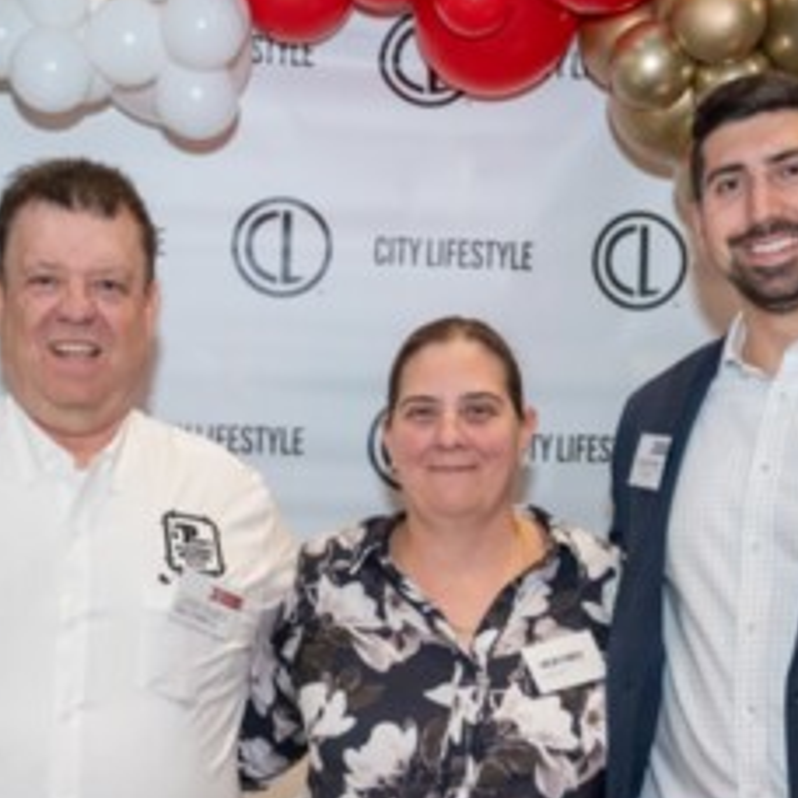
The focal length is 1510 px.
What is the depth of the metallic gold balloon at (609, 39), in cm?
278.9
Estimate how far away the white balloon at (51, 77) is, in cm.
268.8
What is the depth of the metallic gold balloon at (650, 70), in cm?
263.5
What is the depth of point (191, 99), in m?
2.746
